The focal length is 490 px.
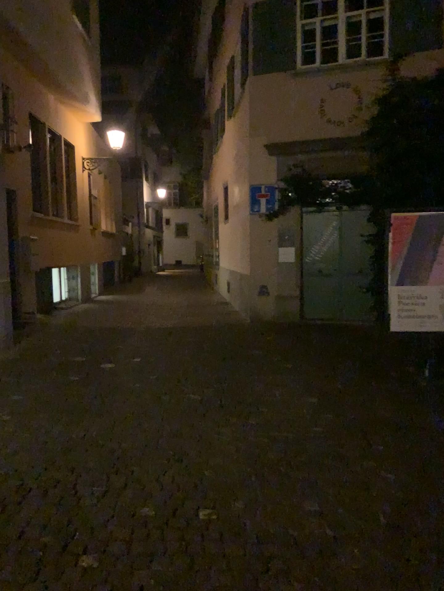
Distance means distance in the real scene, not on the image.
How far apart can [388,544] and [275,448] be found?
129 cm

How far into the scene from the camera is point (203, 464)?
3.53 meters

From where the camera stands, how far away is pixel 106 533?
266 cm

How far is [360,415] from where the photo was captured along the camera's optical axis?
4473mm

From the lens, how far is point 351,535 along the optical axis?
274cm

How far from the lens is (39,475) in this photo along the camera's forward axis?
326cm

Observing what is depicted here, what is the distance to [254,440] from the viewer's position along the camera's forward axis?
155 inches

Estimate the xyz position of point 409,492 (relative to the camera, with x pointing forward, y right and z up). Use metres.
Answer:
(3.23, 1.24, -1.33)

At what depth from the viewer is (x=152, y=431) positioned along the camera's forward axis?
4.07 metres

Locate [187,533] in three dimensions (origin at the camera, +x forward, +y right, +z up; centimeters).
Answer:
(269, -18, -134)

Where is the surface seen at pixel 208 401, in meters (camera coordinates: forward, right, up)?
(4.84, -0.13, -1.11)

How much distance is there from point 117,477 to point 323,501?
1.35m

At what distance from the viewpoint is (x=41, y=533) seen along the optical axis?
2641 mm

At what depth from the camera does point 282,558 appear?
2520mm
